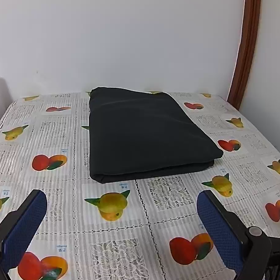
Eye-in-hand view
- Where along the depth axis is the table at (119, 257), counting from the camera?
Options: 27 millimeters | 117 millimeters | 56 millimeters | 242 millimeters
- 242 millimeters
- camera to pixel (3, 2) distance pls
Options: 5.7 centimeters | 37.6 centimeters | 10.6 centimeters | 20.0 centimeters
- 37.6 centimeters
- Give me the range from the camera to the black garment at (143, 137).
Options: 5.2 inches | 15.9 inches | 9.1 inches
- 15.9 inches
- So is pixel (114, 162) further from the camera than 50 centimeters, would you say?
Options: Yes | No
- No
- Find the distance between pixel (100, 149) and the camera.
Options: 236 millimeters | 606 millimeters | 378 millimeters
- 378 millimeters
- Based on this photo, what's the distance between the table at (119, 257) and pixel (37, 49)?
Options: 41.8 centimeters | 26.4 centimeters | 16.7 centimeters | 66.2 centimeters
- 66.2 centimeters
